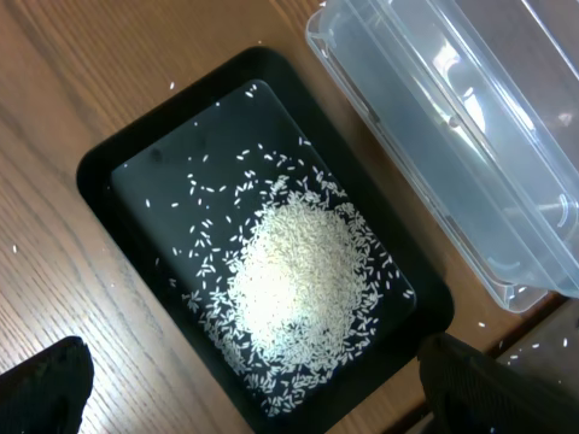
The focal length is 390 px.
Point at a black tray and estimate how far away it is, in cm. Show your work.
Location: (278, 118)
Edges: (166, 102), (370, 391)
Span in the image = sqrt((370 - 166)**2 + (391 - 102)**2) = 354 px
Actual span ~ 29.4 cm
Distance = focal length * actual span / span in the image = 390 * 29.4 / 354 = 32.4 cm
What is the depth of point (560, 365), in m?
0.358
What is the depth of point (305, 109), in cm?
32.8
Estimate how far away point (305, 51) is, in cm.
34.8
